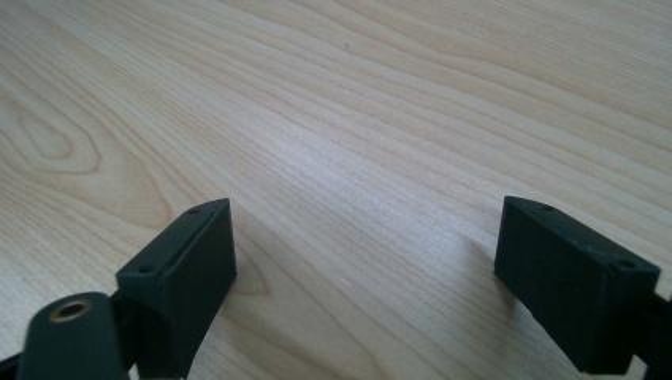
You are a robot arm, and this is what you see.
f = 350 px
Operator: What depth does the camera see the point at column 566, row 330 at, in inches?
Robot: Roughly 2.6 inches
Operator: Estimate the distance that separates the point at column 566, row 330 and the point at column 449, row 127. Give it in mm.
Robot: Roughly 78 millimetres
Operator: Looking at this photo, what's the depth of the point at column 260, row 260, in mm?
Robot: Roughly 100 millimetres
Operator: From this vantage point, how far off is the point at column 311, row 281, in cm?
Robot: Roughly 9.7 centimetres
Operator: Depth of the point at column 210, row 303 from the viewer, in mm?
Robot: Roughly 72 millimetres
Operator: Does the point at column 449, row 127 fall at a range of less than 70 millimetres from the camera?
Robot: No
